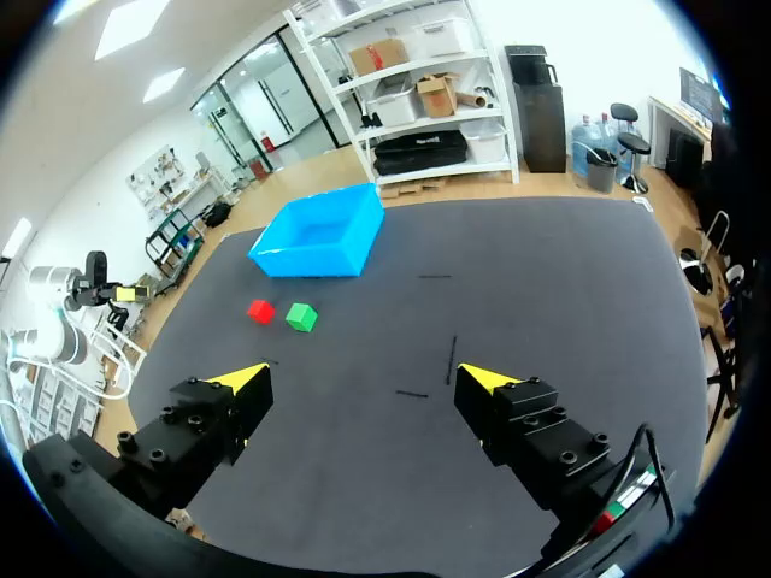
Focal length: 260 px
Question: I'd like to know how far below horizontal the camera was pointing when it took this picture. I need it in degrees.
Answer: 46

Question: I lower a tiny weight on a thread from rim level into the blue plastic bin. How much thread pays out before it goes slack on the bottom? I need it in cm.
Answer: 7.3

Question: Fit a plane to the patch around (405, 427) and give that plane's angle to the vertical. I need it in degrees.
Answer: 90

